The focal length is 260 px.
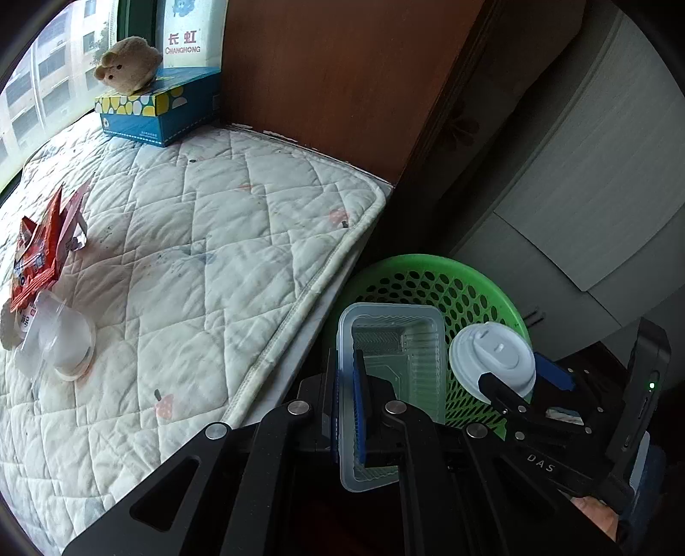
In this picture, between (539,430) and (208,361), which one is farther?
(208,361)

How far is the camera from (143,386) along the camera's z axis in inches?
5.59

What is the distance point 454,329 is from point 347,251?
26.4 centimetres

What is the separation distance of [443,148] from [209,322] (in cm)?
57.3

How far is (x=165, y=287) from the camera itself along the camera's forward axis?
0.182m

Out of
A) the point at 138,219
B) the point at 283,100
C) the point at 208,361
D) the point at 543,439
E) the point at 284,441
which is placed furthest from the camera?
the point at 283,100

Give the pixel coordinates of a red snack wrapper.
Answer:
[39, 257]

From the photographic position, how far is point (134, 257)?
0.614ft

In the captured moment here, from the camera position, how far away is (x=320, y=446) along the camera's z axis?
0.064 meters

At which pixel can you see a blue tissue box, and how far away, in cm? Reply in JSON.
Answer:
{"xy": [159, 111], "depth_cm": 21.2}

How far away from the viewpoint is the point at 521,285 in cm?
58.7

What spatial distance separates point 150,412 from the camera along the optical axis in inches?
5.33

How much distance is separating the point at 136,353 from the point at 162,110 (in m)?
0.292

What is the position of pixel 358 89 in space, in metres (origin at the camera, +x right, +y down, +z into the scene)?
(0.018, -0.220, 0.226)

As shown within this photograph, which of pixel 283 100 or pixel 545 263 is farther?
pixel 545 263

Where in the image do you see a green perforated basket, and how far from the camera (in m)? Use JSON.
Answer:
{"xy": [433, 278], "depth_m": 0.354}

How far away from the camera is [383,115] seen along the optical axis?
0.792 feet

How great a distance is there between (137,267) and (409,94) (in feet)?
1.028

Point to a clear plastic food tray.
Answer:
(394,342)

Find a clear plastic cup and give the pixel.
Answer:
(64, 342)

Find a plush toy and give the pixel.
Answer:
[126, 64]

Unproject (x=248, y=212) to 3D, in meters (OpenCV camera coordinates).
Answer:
(-0.090, -0.076, 0.236)

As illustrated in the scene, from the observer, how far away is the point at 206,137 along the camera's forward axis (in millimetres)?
288
